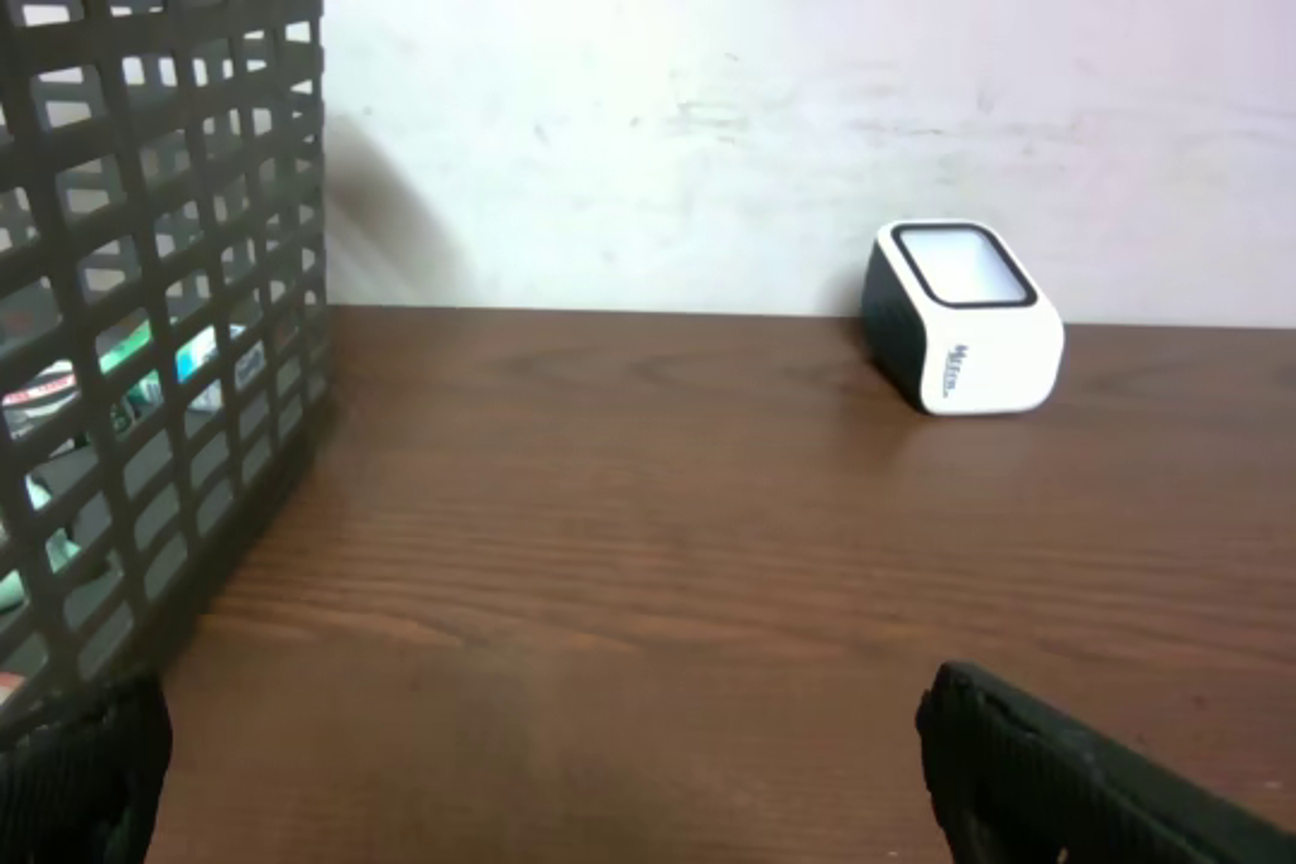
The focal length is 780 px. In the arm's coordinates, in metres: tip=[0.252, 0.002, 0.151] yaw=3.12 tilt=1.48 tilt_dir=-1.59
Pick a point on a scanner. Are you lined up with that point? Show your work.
Scanner: at (963, 318)
Where the gripper would land if lowered straight down: below the picture
Offset right in the picture ≈ 0.249 m
Offset up in the picture ≈ 0.360 m
Picture right, in the arm's axes = (cos(yaw), sin(yaw)) = (cos(3.12), sin(3.12)) = (-1.000, 0.022)
Picture up, in the arm's axes = (-sin(yaw), cos(yaw)) = (-0.022, -1.000)
Move = offset right × picture right + offset up × picture up = 0.249 × (-1.000, 0.022) + 0.360 × (-0.022, -1.000) = (-0.257, -0.355) m
New position = tip + move = (0.252, 0.002) + (-0.257, -0.355) = (-0.005, -0.353) m
Length of the move = √((-0.257)² + (-0.355)²) = 0.438 m
Lined up (within 0.02 m)? 0.438 ≥ 0.02, so no
